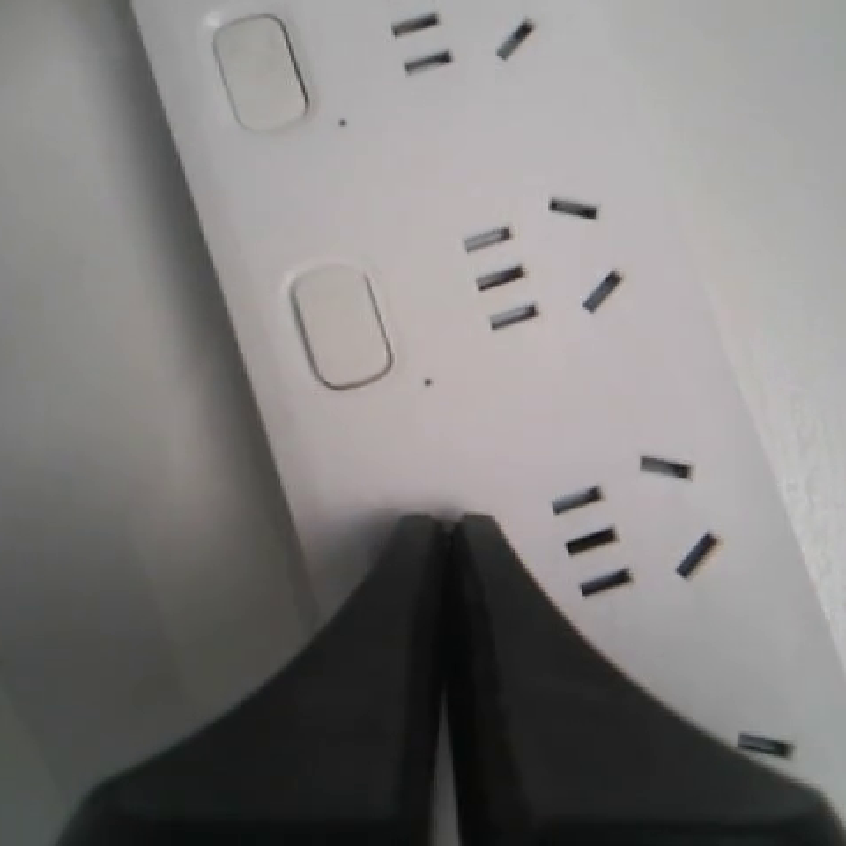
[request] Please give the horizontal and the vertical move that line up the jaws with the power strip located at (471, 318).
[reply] 4 millimeters right, 38 millimeters up.
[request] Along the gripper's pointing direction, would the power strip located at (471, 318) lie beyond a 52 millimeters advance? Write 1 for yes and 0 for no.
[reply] 0
